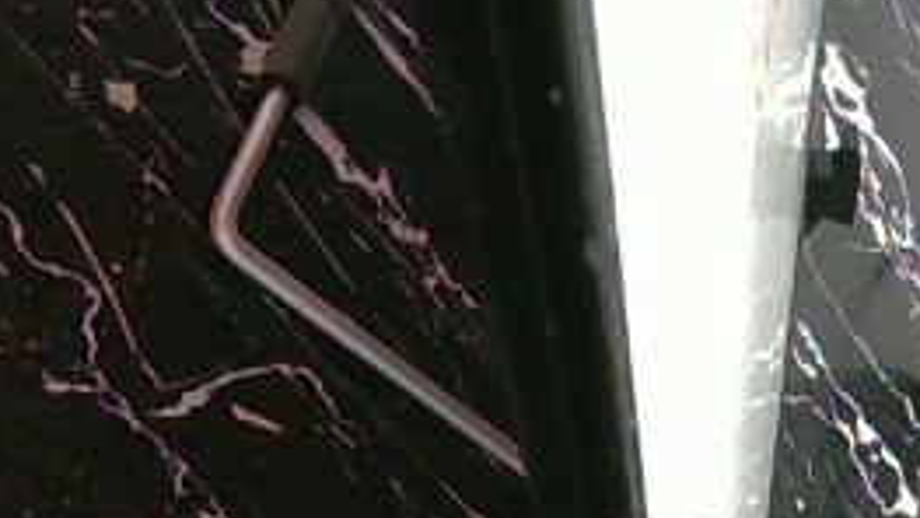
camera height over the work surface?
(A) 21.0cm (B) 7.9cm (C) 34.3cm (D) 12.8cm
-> (A)
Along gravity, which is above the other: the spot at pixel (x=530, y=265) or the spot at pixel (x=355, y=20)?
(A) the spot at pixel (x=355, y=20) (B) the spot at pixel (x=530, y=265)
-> (B)
